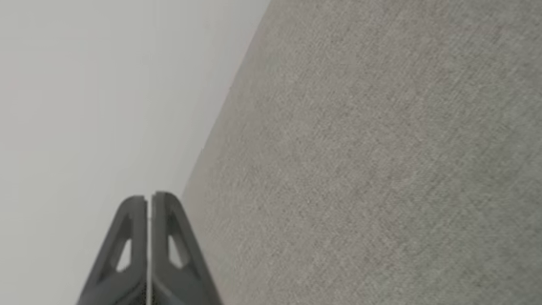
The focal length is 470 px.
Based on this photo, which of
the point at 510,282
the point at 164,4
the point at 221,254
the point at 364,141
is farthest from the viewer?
the point at 164,4

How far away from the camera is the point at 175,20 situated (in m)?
0.568

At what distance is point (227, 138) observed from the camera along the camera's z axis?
0.391 m

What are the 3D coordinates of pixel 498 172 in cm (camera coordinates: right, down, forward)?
(7.3, 0.6, 18.1)

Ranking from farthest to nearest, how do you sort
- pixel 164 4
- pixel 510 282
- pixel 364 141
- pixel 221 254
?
1. pixel 164 4
2. pixel 221 254
3. pixel 364 141
4. pixel 510 282

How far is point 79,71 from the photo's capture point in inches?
21.84

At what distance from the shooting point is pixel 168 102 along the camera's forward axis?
620 mm

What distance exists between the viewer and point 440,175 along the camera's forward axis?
20.1 cm

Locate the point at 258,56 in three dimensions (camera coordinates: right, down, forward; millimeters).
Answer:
(-10, -75, 377)

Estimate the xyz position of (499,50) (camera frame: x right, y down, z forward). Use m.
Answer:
(0.078, -0.037, 0.190)

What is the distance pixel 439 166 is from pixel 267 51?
0.192 m

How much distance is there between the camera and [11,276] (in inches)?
26.17

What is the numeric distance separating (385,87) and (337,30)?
2.46 inches

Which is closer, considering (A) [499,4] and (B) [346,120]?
(A) [499,4]

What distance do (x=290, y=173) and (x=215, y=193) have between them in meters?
0.111

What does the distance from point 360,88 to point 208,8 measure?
37.5cm

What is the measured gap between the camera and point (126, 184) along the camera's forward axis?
657 millimetres

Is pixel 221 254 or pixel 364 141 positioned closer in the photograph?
pixel 364 141

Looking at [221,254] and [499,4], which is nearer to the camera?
[499,4]

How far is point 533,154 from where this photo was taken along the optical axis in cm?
17.3

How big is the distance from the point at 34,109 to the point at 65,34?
10.8 centimetres

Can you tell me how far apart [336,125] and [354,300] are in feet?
0.282

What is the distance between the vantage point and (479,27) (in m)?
0.199
